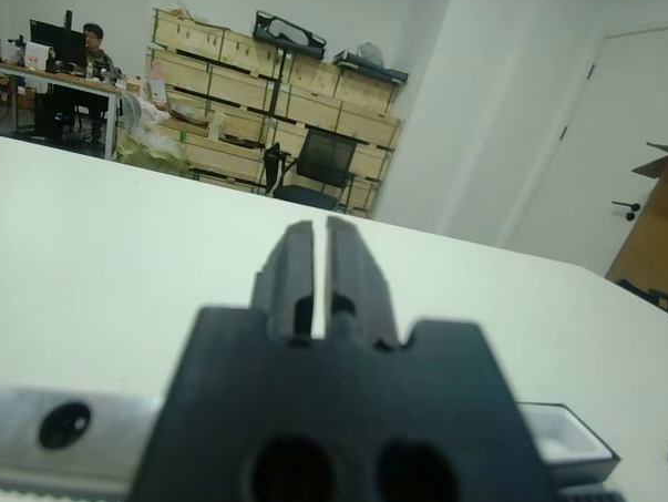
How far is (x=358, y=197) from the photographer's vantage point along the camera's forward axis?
2.80m

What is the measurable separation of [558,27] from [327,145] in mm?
1897

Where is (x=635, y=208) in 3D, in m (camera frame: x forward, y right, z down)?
(1.970, 1.760, -0.246)

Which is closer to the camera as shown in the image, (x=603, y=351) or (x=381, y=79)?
(x=603, y=351)

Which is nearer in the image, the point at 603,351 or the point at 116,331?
the point at 116,331

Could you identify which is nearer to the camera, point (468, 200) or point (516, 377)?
point (516, 377)

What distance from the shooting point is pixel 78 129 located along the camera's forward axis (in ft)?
9.61

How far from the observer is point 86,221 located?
0.36 m

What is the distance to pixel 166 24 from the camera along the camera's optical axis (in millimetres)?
2173

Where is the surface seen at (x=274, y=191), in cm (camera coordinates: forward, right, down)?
(230.7, -42.6, -42.6)

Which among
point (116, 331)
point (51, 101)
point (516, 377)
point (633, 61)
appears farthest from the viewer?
point (51, 101)

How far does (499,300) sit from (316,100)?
7.733ft

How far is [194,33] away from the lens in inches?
86.88

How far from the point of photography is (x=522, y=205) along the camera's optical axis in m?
2.75

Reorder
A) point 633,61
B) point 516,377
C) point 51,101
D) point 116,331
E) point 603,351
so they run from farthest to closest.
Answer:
point 51,101
point 633,61
point 603,351
point 516,377
point 116,331

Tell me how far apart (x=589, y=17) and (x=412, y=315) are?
128.36 inches

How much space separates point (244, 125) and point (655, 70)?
8.769 ft

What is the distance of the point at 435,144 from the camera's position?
258.2 centimetres

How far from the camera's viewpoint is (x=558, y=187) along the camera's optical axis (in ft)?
8.18

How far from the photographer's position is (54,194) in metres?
0.40

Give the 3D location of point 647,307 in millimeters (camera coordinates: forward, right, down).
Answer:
(670, 626, 113)

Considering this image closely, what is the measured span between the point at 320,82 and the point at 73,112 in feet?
7.57

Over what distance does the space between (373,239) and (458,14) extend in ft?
8.12
